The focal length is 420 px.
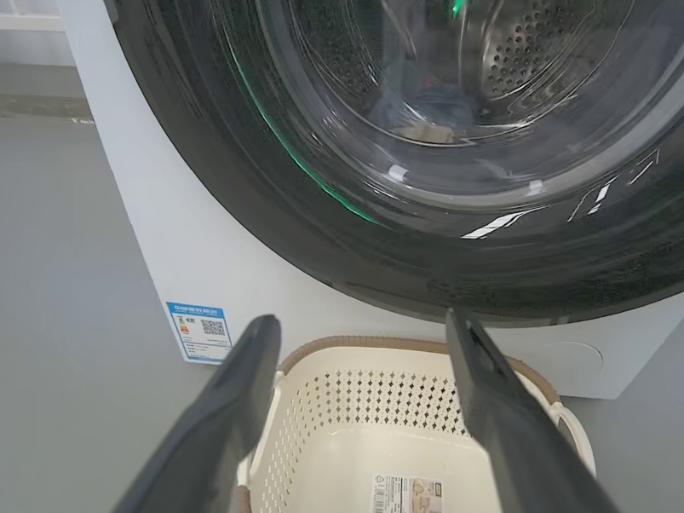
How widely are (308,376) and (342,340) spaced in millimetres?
52

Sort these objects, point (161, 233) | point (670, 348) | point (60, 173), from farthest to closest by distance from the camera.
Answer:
point (60, 173) > point (670, 348) > point (161, 233)

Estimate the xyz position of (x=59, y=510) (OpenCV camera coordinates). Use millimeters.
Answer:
(-296, 267, 445)

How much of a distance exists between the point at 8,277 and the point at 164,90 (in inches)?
23.53

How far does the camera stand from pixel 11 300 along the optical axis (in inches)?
26.09

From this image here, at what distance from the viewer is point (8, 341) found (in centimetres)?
60.7

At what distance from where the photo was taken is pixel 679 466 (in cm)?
47.1

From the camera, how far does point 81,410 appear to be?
532 mm

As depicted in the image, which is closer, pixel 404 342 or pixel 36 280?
pixel 404 342

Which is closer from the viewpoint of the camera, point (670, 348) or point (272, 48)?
point (272, 48)

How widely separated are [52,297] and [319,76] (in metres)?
0.597

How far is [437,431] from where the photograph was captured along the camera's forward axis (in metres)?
0.500

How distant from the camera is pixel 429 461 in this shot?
0.480 meters

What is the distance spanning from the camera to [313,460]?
18.96 inches

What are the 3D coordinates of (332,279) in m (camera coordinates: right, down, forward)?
(-0.010, 0.022, 0.394)

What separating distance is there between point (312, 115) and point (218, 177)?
0.091 meters

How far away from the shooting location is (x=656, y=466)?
1.546ft

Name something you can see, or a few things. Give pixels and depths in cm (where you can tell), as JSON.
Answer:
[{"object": "white washing machine", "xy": [205, 259], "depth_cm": 44.0}, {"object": "clothes", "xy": [440, 109]}, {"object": "basket", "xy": [376, 394], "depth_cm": 49.1}]
